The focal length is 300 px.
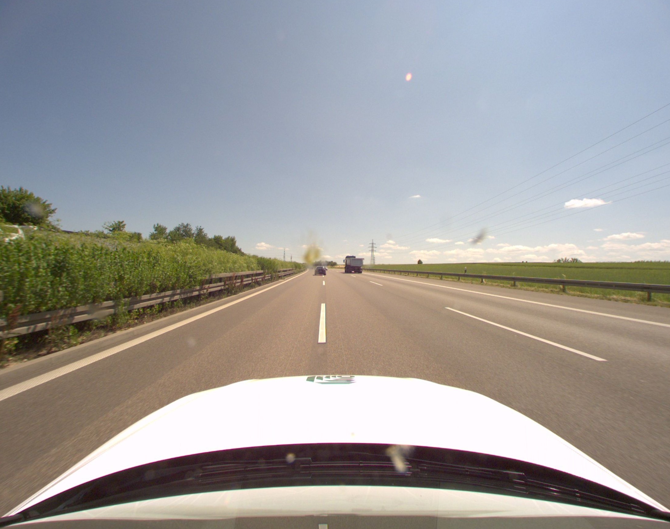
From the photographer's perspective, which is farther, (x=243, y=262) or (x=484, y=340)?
(x=243, y=262)

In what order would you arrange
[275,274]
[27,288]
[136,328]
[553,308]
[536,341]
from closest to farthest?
[27,288]
[536,341]
[136,328]
[553,308]
[275,274]

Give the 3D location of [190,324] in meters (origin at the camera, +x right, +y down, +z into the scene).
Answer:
(-4.05, 1.64, 8.15)

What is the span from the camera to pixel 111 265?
22.6ft

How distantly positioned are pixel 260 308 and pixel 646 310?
13.0 m

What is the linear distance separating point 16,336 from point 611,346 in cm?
996

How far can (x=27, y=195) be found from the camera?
30.1 metres

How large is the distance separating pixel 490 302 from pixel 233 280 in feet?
38.8

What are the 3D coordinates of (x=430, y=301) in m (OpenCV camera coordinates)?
(4.03, 1.54, 12.74)

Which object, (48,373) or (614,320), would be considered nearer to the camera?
(48,373)

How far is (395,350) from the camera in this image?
5445 millimetres

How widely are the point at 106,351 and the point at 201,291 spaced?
243 inches

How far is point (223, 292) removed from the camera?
540 inches

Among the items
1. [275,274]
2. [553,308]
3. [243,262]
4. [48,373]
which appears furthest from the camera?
[275,274]

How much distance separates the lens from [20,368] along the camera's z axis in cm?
412

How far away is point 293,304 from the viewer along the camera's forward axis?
1219 centimetres

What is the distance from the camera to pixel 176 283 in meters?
9.49

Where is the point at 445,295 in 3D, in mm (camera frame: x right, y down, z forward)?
(5570, 1543, 15248)

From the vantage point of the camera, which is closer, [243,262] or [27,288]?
[27,288]

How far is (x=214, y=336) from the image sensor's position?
6.60 m

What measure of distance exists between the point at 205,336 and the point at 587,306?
1286 centimetres

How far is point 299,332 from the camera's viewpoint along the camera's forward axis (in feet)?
22.6

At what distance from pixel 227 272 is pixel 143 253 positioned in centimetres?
679
